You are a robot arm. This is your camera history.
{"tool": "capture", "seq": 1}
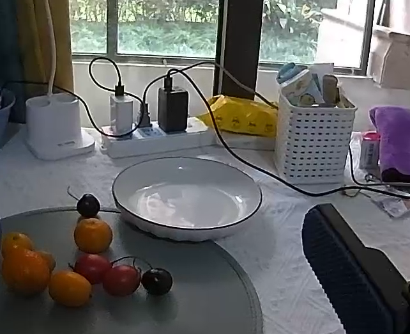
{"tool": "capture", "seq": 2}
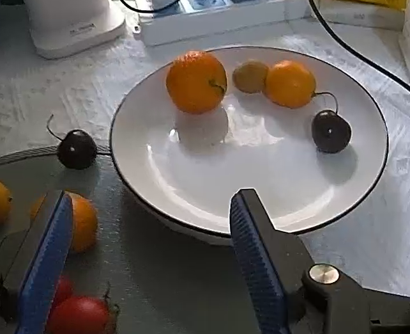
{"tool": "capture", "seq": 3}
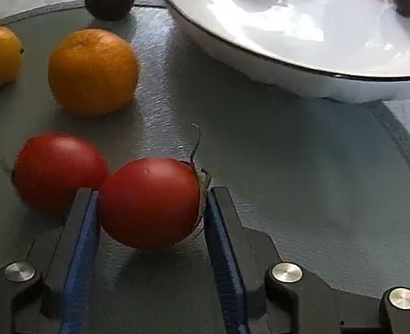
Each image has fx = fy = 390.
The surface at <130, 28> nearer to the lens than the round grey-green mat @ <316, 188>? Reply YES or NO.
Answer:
NO.
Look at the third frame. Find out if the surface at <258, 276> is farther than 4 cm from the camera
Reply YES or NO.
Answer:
YES.
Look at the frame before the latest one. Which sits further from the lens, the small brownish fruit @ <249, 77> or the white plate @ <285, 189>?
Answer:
small brownish fruit
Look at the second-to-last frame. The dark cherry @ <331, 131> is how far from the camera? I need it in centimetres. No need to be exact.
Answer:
24
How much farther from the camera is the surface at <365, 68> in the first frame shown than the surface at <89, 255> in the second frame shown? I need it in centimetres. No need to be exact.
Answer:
200
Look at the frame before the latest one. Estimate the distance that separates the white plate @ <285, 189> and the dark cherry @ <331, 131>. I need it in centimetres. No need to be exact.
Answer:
5
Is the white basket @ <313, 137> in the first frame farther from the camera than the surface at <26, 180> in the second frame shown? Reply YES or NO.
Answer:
YES.
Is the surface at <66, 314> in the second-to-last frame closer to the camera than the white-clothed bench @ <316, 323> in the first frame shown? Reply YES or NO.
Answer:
YES.
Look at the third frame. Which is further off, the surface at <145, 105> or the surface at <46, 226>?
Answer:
surface at <145, 105>
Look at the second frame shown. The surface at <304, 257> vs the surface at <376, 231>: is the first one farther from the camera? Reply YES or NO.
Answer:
NO.
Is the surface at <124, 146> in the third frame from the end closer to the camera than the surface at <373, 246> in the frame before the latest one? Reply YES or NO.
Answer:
NO.
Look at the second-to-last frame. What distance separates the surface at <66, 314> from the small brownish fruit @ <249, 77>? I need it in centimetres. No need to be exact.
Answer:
21
